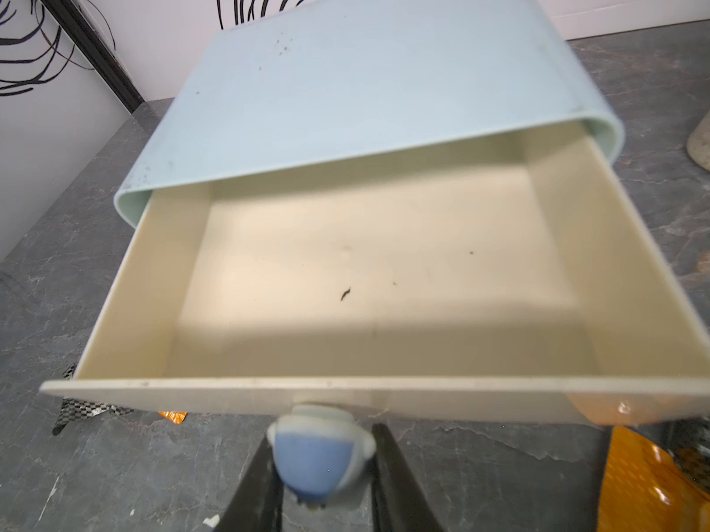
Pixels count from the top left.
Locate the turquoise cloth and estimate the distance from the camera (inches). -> No turquoise cloth in view, so I can't say.
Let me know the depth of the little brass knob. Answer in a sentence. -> I can't spot any little brass knob.
At which pixel can you see a round blue knob, and how far away, in inches? -> (315, 464), 2.7 in
